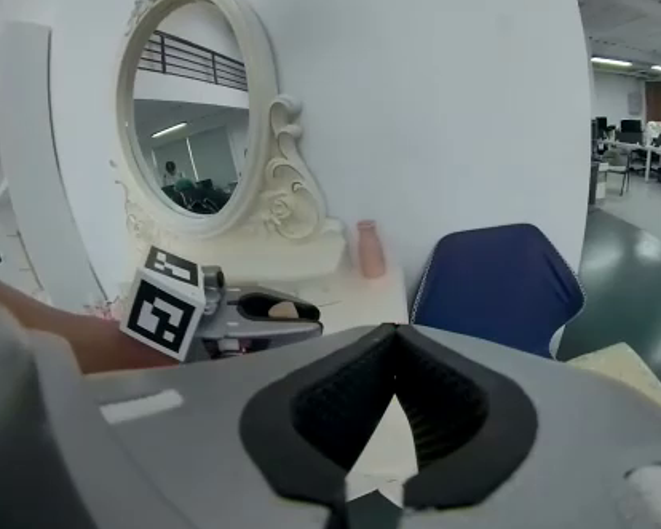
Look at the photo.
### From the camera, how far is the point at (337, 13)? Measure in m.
0.329 m

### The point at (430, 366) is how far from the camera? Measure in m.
0.078 m

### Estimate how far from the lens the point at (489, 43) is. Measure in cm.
28.9 cm

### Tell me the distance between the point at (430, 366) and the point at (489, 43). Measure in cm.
59.3 cm

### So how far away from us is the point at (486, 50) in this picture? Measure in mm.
298 mm

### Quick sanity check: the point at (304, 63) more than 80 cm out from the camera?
no

